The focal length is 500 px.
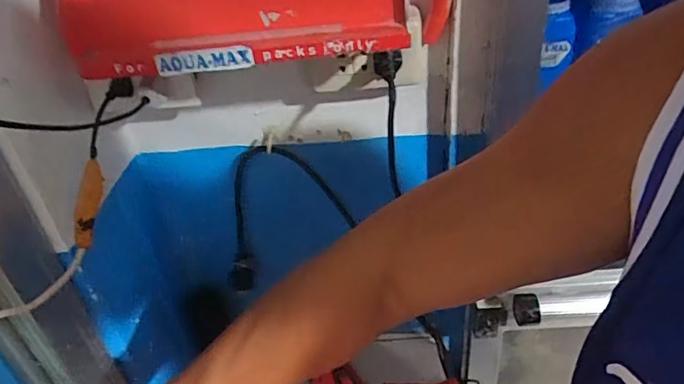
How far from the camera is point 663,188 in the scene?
0.235 m

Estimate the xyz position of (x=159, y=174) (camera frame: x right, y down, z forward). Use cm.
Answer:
(-24.0, -2.3, 65.6)

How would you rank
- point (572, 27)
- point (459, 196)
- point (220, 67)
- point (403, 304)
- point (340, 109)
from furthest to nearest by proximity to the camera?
point (572, 27) → point (340, 109) → point (220, 67) → point (403, 304) → point (459, 196)

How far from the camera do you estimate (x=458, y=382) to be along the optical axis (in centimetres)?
74.2

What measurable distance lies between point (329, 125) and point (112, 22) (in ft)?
0.877

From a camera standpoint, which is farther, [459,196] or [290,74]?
[290,74]

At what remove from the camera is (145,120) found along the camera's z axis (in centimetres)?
62.6

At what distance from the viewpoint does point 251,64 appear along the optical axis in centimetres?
44.2

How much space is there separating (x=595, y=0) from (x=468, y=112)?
0.894 m

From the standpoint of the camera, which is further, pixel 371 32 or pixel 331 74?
pixel 331 74

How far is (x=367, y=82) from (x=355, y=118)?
0.092 metres

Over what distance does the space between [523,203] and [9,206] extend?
0.452 m

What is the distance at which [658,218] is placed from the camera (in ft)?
0.787

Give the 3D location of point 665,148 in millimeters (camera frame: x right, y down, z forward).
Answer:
(151, -21, 233)

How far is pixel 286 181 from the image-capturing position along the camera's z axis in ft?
2.199

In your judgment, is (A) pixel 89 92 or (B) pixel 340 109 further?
(B) pixel 340 109

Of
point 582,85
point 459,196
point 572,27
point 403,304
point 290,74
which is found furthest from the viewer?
point 572,27

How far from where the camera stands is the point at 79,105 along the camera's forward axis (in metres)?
0.535

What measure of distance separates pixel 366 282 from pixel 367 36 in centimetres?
20.5

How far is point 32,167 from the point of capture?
1.524 feet

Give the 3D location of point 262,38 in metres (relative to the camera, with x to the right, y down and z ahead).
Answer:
(-0.071, -0.136, 0.440)

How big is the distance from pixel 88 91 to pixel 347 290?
0.364 meters

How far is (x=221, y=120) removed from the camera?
62.8 centimetres
